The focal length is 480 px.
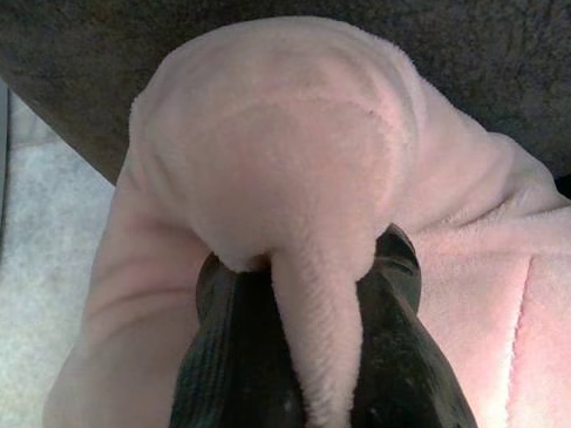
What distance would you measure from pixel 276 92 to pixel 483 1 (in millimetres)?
62

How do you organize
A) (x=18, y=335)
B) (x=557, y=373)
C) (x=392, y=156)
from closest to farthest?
(x=392, y=156) < (x=557, y=373) < (x=18, y=335)

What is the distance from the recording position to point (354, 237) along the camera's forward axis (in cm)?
6.0

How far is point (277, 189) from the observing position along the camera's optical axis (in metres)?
0.059

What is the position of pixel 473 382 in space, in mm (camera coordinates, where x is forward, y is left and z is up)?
(95, -37, -34)

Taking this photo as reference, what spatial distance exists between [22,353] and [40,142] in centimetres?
15.8

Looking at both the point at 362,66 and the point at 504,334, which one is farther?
the point at 504,334

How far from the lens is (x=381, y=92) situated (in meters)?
0.071

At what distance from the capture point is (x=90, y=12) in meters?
0.106

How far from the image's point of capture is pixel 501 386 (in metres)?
0.096

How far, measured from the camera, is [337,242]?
0.193 feet

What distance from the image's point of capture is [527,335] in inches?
3.90

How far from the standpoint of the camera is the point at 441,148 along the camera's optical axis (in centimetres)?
11.1

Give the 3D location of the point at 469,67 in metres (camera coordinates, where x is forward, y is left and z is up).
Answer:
(0.117, -0.045, 0.036)

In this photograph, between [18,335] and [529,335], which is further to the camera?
[18,335]

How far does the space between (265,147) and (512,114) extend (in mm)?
96

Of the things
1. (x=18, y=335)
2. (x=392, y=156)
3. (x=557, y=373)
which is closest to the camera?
(x=392, y=156)

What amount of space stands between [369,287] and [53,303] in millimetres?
322

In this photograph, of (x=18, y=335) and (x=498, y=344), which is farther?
(x=18, y=335)

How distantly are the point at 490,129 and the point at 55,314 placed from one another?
306 millimetres

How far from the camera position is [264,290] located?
0.060 metres

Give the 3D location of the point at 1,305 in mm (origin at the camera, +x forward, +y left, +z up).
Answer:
(317, 196, -63)

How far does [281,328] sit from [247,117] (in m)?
0.028
